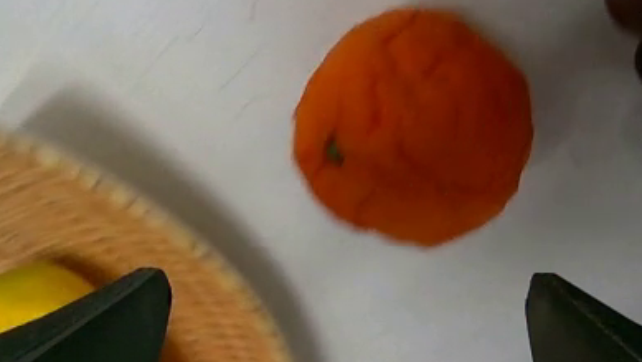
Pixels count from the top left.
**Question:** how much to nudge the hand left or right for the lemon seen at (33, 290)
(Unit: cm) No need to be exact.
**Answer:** 13 centimetres to the left

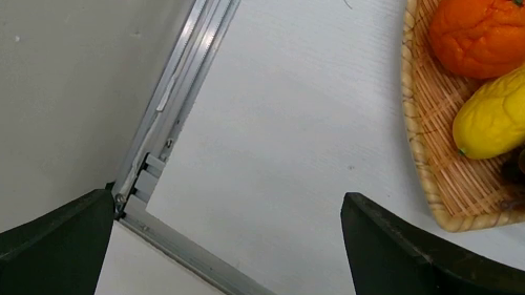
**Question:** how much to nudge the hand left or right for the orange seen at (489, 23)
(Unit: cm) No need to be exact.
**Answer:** 16 centimetres to the right

